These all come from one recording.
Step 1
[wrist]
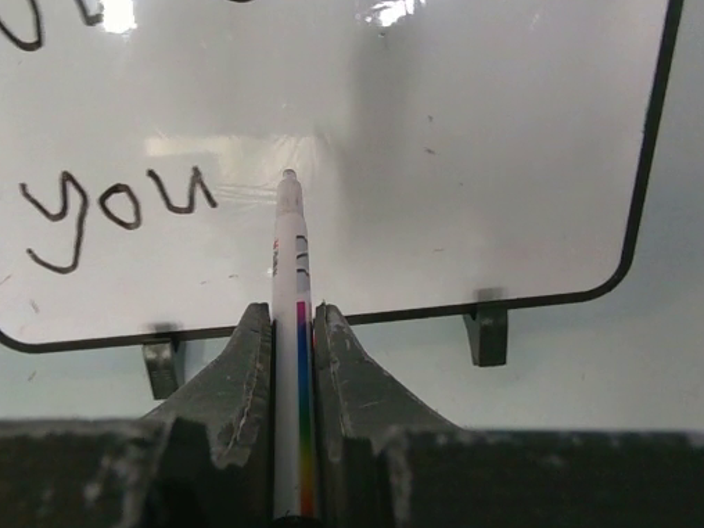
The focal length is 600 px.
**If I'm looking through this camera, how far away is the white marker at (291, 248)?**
0.161 m

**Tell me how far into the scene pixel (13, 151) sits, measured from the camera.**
0.223 m

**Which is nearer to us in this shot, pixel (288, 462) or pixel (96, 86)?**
pixel (288, 462)

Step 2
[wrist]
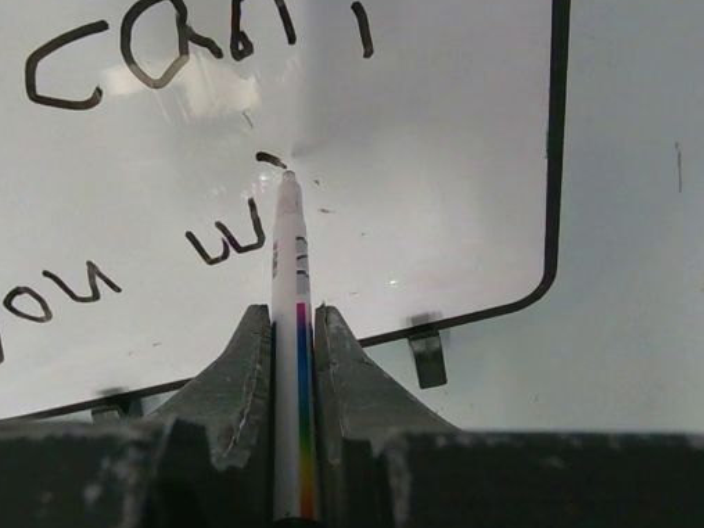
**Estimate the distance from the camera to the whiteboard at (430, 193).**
0.230 m

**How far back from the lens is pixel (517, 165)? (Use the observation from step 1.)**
0.244 m

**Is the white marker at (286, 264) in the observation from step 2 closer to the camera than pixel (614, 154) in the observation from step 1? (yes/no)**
yes

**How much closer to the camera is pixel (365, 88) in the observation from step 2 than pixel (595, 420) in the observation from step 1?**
0.086 m

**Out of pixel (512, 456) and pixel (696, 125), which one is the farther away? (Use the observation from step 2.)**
pixel (696, 125)

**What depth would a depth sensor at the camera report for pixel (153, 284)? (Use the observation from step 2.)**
0.240 m

